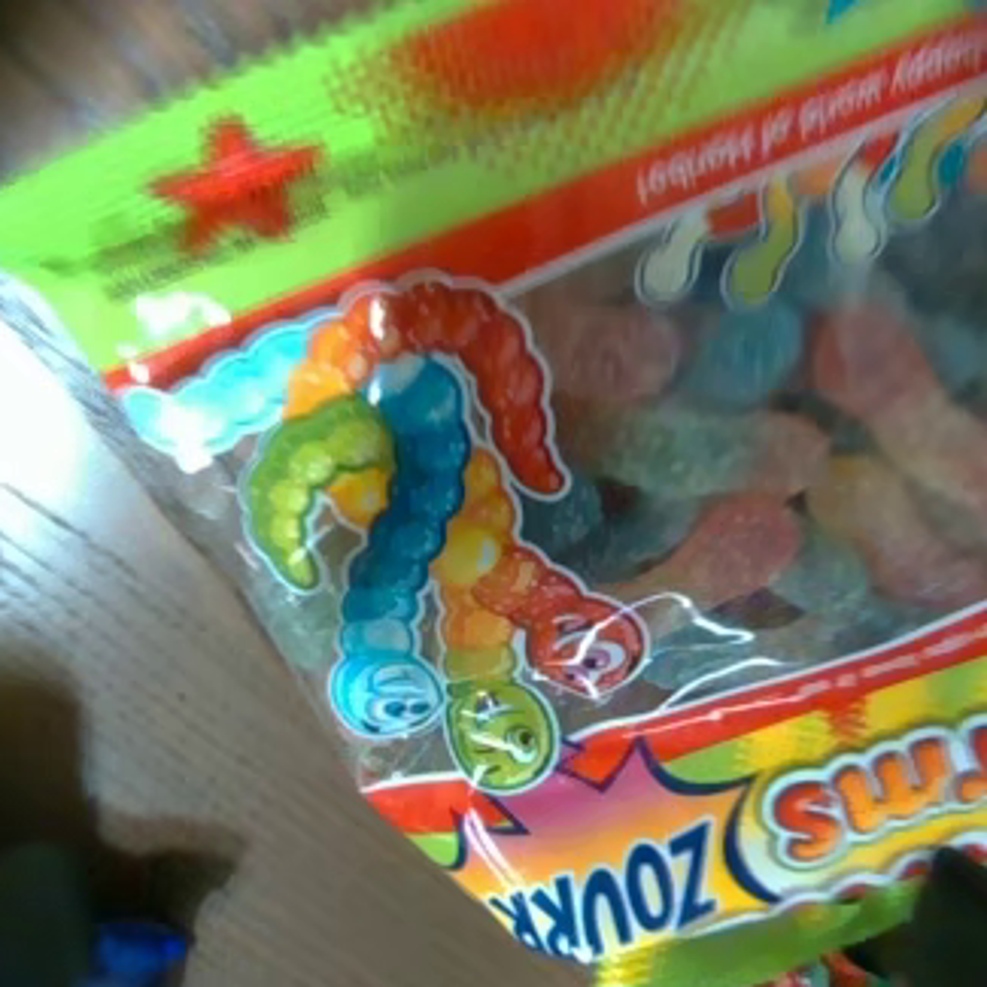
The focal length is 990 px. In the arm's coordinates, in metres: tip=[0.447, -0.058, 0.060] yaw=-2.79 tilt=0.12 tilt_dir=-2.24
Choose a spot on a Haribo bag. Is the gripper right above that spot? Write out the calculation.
Haribo bag: pixel (608, 308)
Spot straight below the gripper: (446, 675)
Offset right in the image ~ 0.019 m
Offset up in the image ~ 0.049 m
Image right, in the arm's axes = (cos(yaw), sin(yaw)) = (cos(-2.79), sin(-2.79)) = (-0.939, -0.344)
Image up, in the arm's axes = (-sin(yaw), cos(yaw)) = (0.344, -0.939)
Move = offset right * image right + offset up * image up = 0.019 * (-0.939, -0.344) + 0.049 * (0.344, -0.939) = (-0.001, -0.053) m
New position = tip + move = (0.447, -0.058) + (-0.001, -0.053) = (0.446, -0.111) m
Distance to move = sqrt((-0.001)**2 + (-0.053)**2) = 0.053 m
Lined up (within 0.02 m)? 0.053 >= 0.02, so no
